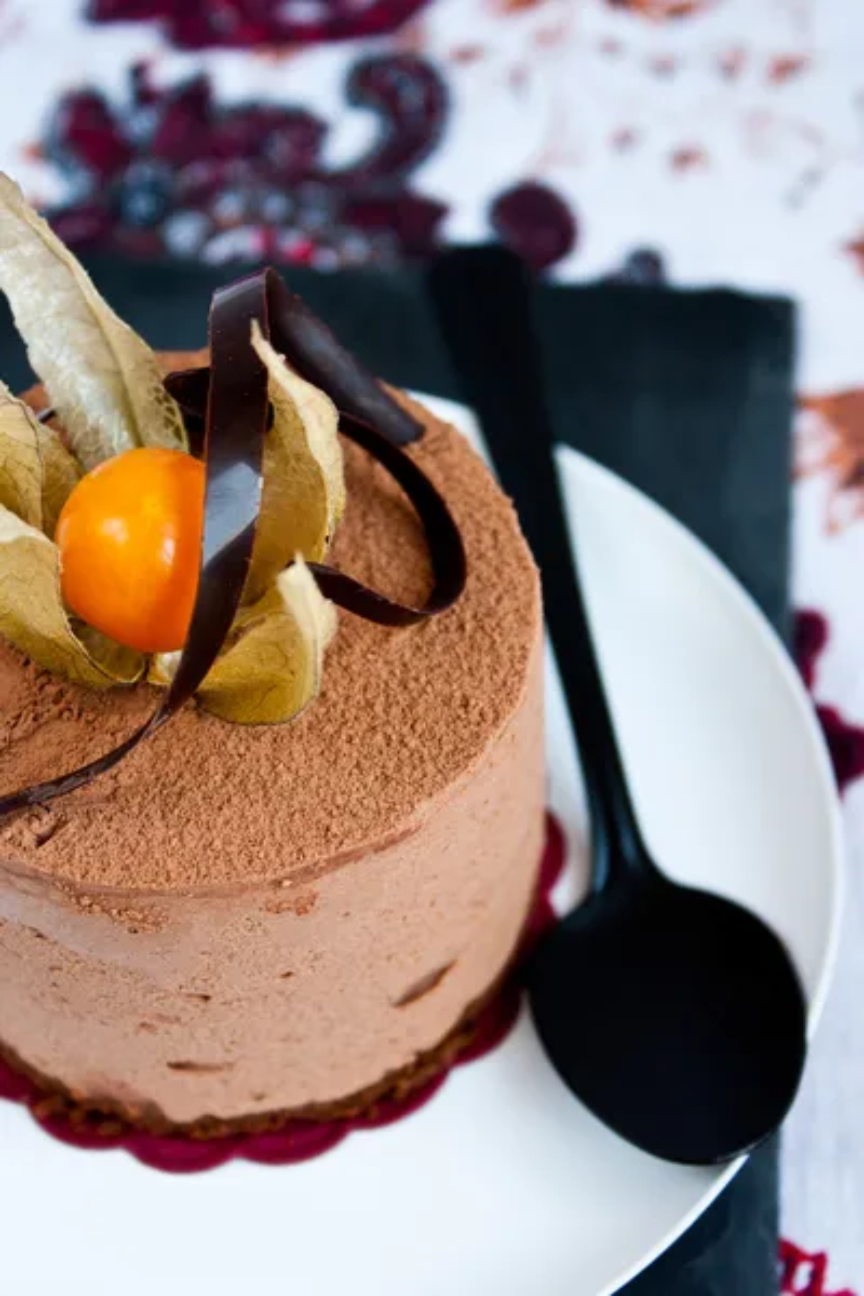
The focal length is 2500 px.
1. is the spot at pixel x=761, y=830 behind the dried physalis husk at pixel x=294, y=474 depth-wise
yes
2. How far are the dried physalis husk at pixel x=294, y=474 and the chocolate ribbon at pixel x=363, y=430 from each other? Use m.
0.018m
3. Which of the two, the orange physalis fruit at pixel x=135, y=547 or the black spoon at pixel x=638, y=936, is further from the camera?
the black spoon
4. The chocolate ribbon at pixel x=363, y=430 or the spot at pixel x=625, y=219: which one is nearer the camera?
the chocolate ribbon at pixel x=363, y=430
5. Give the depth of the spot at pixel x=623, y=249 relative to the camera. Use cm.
38.5cm
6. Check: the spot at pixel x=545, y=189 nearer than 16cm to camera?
no
